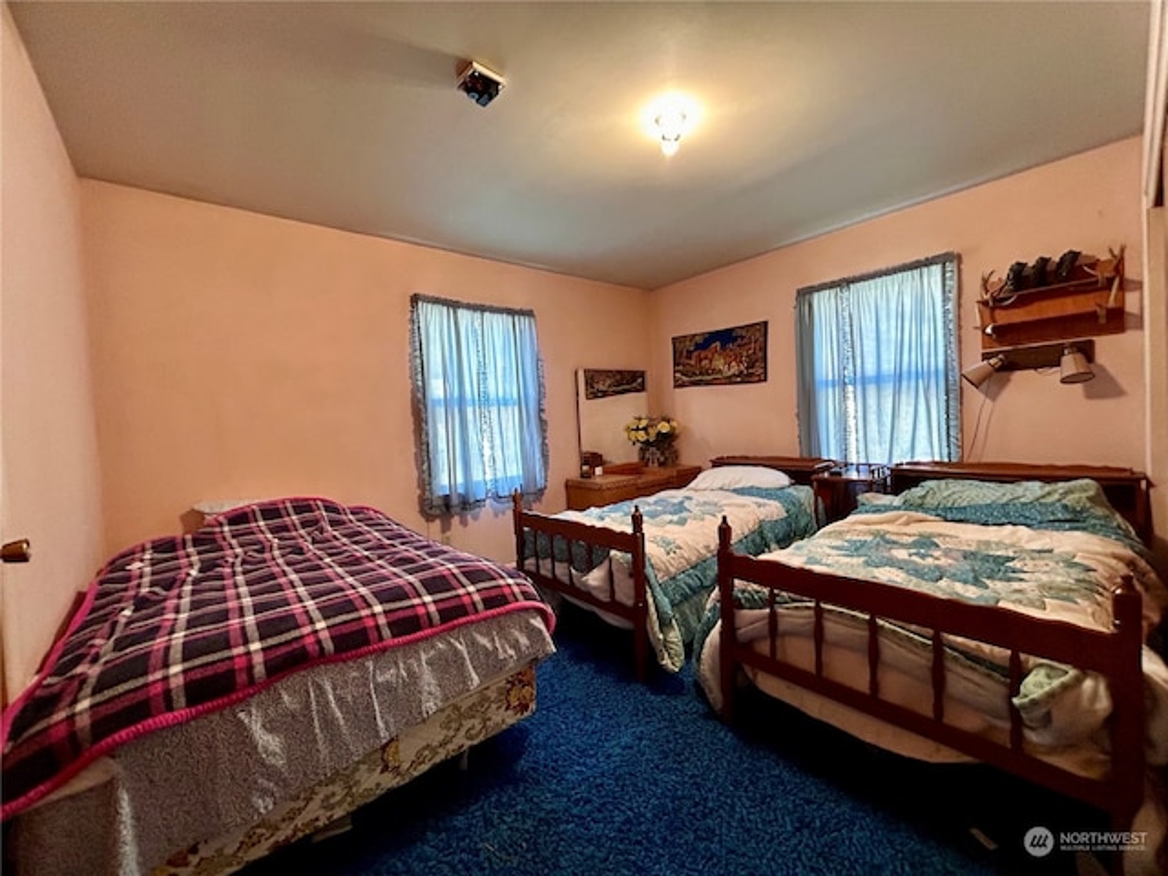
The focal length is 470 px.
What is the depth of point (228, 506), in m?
2.519
